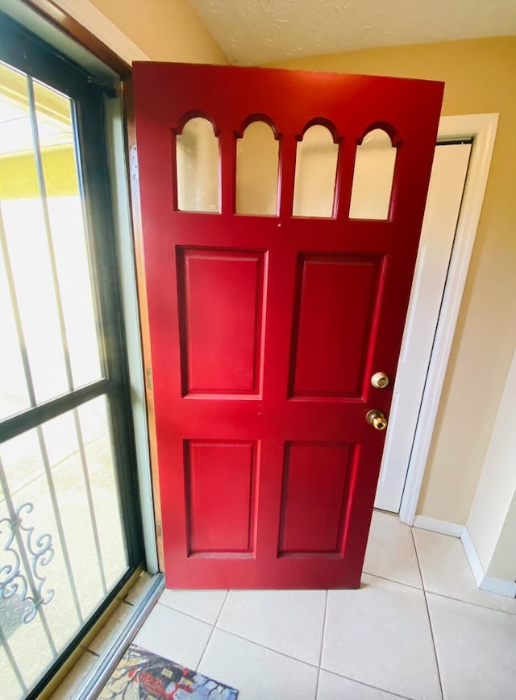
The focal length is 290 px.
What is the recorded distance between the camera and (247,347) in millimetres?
1040

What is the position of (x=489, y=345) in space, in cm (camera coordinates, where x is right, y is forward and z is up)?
(111, 137, 2)

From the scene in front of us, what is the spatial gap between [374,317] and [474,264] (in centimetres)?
71

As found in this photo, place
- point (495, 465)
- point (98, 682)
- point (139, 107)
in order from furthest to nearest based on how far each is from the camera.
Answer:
point (495, 465)
point (98, 682)
point (139, 107)

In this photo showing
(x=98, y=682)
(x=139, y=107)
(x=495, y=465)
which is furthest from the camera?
(x=495, y=465)

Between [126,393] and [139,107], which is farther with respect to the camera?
[126,393]

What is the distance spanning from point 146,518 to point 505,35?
246 centimetres

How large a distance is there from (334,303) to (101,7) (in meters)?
1.03

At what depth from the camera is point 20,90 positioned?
2.37ft

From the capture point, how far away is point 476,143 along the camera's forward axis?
1211mm

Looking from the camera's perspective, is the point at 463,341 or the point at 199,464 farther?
the point at 463,341

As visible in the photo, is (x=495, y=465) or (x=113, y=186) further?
(x=495, y=465)

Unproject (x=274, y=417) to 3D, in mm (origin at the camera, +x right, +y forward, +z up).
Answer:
(63, 1098, -258)

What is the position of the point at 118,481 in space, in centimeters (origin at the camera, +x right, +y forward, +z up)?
(-58, 119, -54)

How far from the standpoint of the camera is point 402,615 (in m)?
1.24

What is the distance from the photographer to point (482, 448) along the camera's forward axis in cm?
149

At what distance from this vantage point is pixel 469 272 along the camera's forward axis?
4.34ft

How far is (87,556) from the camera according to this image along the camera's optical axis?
1.11 m

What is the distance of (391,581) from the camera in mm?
1383

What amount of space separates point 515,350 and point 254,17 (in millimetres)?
1749

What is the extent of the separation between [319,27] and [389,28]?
0.89 feet

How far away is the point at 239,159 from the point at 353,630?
1.89m

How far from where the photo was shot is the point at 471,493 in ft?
5.13
